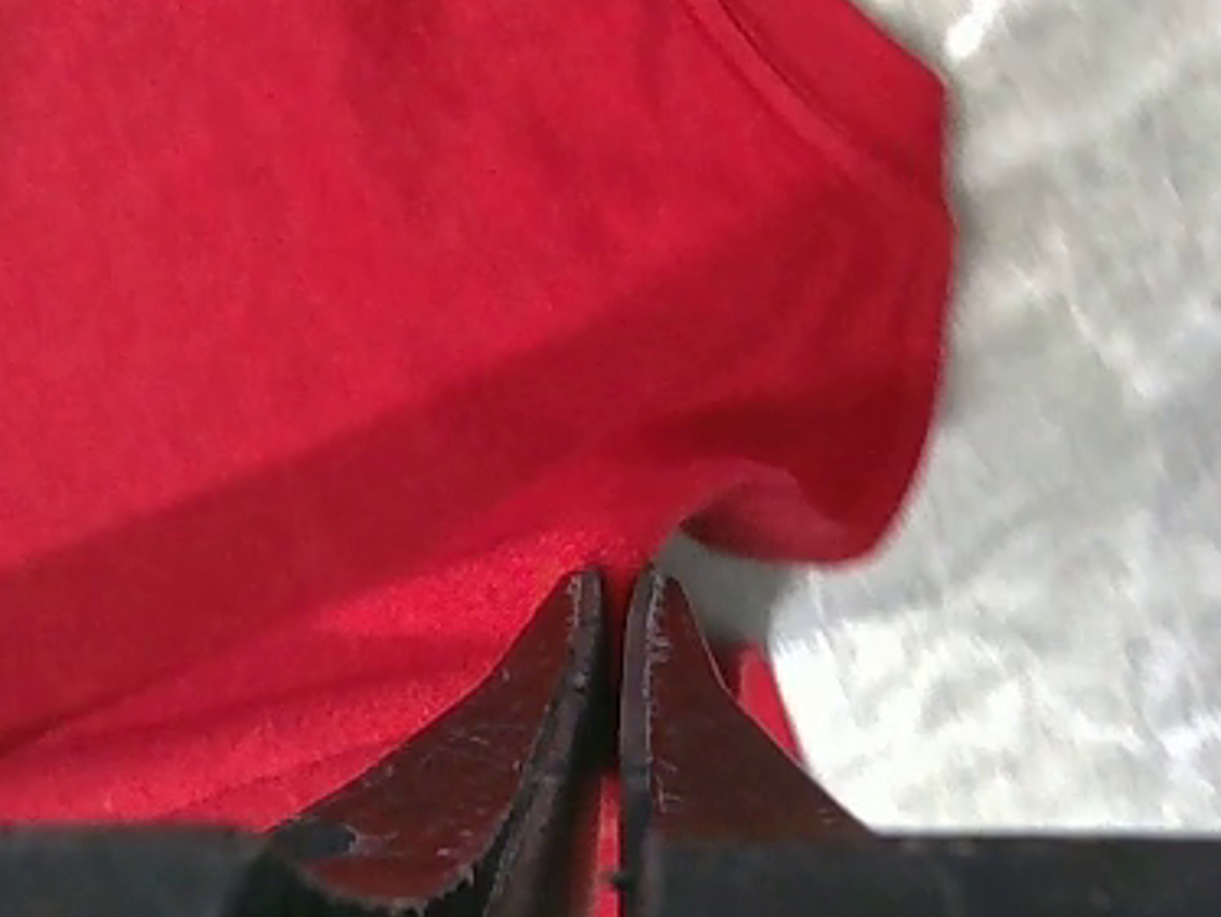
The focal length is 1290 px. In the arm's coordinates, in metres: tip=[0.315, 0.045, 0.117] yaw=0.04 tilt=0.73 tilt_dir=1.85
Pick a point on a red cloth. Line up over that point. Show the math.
Red cloth: pixel (253, 168)
Spot straight below the gripper: (755, 458)
Error right in the image ≈ -0.103 m
Error up in the image ≈ 0.055 m
Image right, in the arm's axes = (cos(yaw), sin(yaw)) = (cos(0.04), sin(0.04)) = (0.999, 0.040)
Image up, in the arm's axes = (-sin(yaw), cos(yaw)) = (-0.040, 0.999)
Move = error right × image right + error up × image up = -0.103 × (0.999, 0.040) + 0.055 × (-0.040, 0.999) = (-0.105, 0.051) m
New position = tip + move = (0.315, 0.045) + (-0.105, 0.051) = (0.210, 0.096) m
Length of the move = √((-0.105)² + 0.051²) = 0.117 m
Lined up before the move (within 0.02 m)? 0.117 ≥ 0.02, so no
